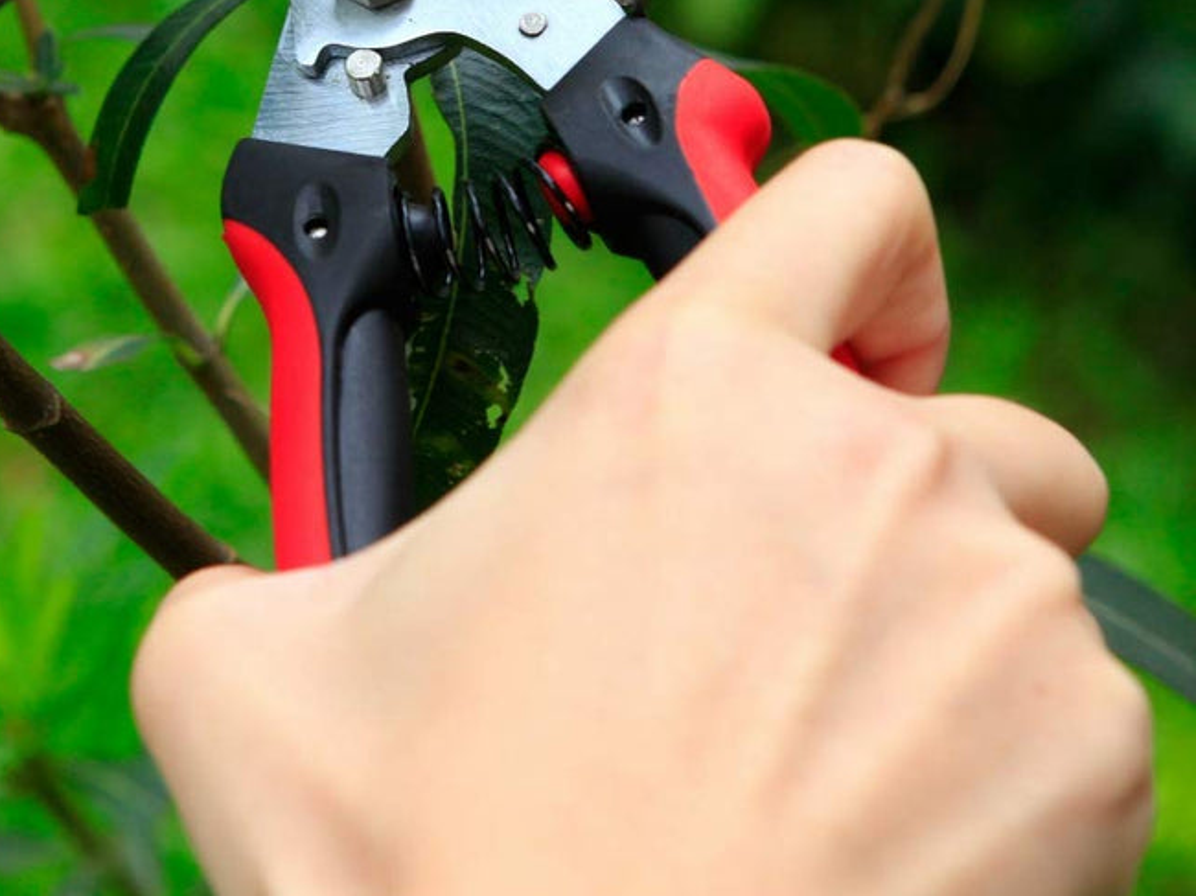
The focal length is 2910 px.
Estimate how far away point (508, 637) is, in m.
0.329
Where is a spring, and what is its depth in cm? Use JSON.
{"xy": [486, 230], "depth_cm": 42.2}
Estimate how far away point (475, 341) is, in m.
0.432
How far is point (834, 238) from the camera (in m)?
0.350
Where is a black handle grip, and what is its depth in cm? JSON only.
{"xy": [328, 339], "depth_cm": 39.6}
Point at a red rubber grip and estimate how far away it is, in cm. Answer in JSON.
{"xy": [291, 398], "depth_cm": 39.4}
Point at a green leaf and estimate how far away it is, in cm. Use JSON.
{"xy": [471, 317], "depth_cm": 43.3}
